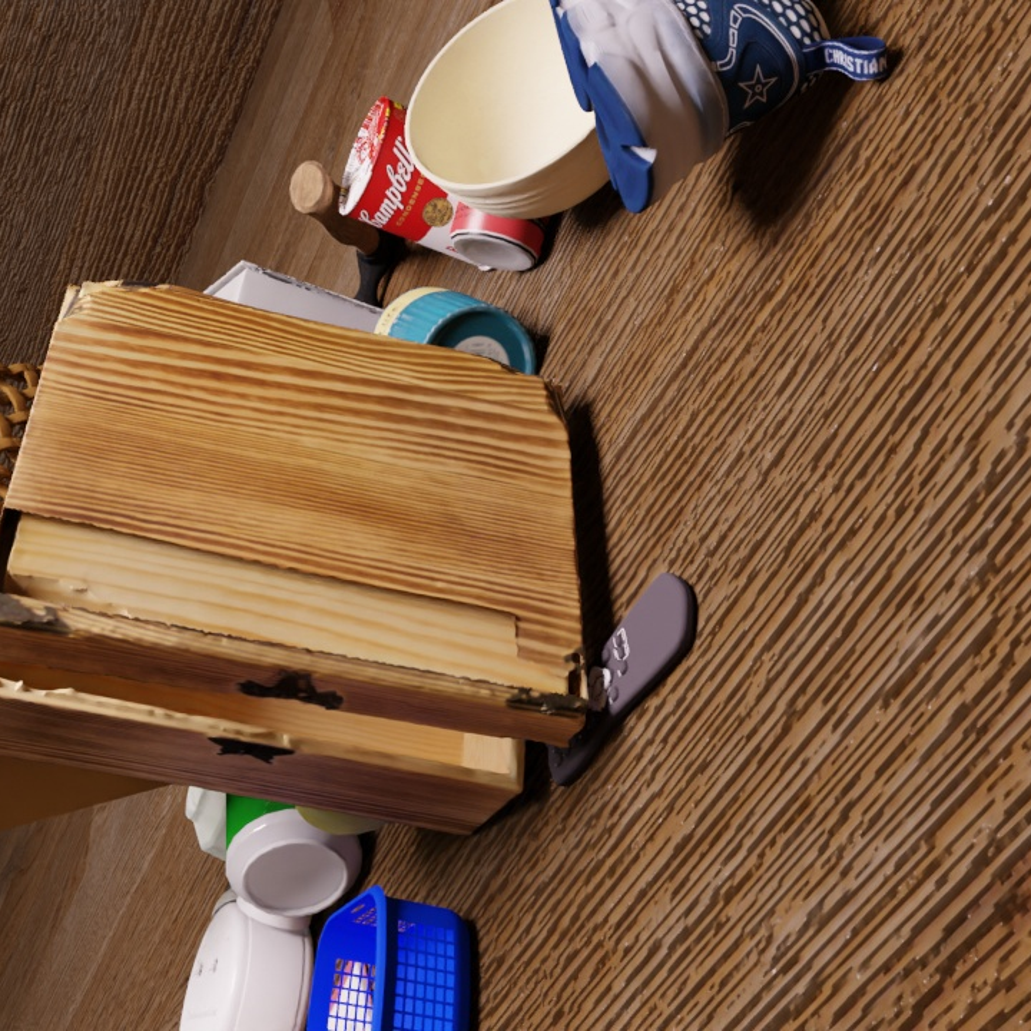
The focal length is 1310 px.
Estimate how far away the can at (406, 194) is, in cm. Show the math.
Edges: (338, 206), (469, 260)
Real size across the view ≈ 10.1 cm
Apparent size = sqrt((469 - 338)^2 + (260 - 206)^2) = 142 px
Distance = focal length * real size / apparent size = 1310 * 10.1 / 142 = 93.2 cm
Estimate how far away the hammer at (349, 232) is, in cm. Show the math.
Edges: (290, 179), (390, 276)
Real size across the view ≈ 11.4 cm
Apparent size = sqrt((390 - 290)^2 + (276 - 179)^2) = 139 px
Distance = focal length * real size / apparent size = 1310 * 11.4 / 139 = 107.4 cm
